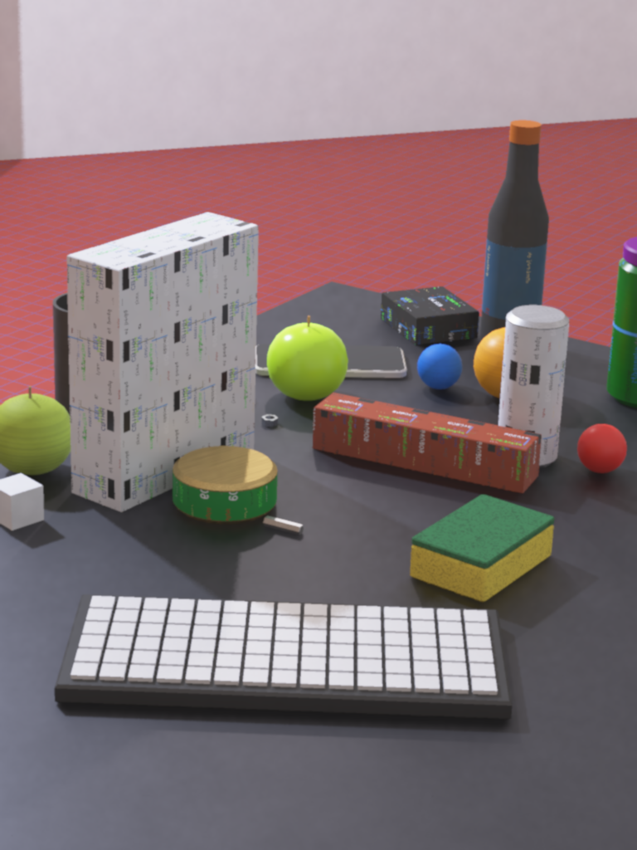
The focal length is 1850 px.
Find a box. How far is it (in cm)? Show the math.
Pixel: (430, 315)
Endpoints: (383, 320), (477, 310)
Size in pixels = √((477 − 383)² + (320 − 310)²) = 95 px
Real size ≈ 10.3 cm
Distance from the camera = focal length × real size / size in pixels = 1850 × 10.3 / 95 = 200.6 cm
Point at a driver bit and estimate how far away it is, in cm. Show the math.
Pixel: (283, 525)
Endpoints: (263, 520), (302, 530)
Size in pixels = √((302 − 263)² + (530 − 520)²) = 40 px
Real size ≈ 3.4 cm
Distance from the camera = focal length × real size / size in pixels = 1850 × 3.4 / 40 = 157.2 cm
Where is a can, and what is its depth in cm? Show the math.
Pixel: (225, 485)
Endpoints: (172, 485), (276, 485)
Size in pixels = 276 − 172 = 104 px
Real size ≈ 8.3 cm
Distance from the camera = focal length × real size / size in pixels = 1850 × 8.3 / 104 = 147.6 cm
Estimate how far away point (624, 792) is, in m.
1.15
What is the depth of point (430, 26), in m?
5.55
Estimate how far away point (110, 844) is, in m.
1.08
